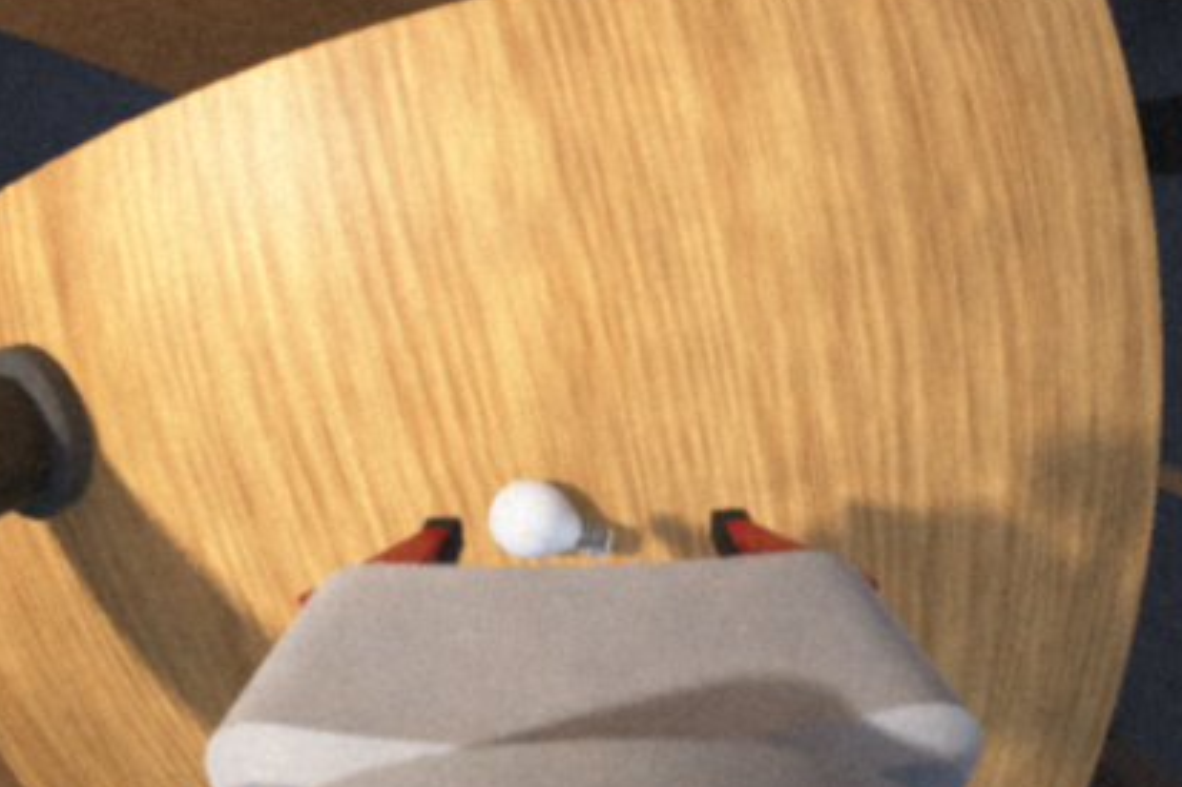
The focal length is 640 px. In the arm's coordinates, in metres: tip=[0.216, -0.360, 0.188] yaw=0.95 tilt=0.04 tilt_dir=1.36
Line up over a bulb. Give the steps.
Bulb: at (542, 522)
Going straight down, the gripper lands at: (575, 426)
Offset right in the picture: about -0.013 m
Offset up in the picture: about -0.028 m
Picture right, in the arm's axes = (cos(yaw), sin(yaw)) = (cos(0.95), sin(0.95)) = (0.582, 0.813)
Picture up, in the arm's axes = (-sin(yaw), cos(yaw)) = (-0.813, 0.582)
Move = offset right * picture right + offset up * picture up = -0.013 * (0.582, 0.813) + (-0.028) * (-0.813, 0.582) = (0.015, -0.027) m
New position = tip + move = (0.216, -0.360) + (0.015, -0.027) = (0.231, -0.387) m
Distance to move = sqrt(0.015^2 + (-0.027)^2) = 0.031 m
Already lined up (within 0.02 m)? 0.031 >= 0.02, so no
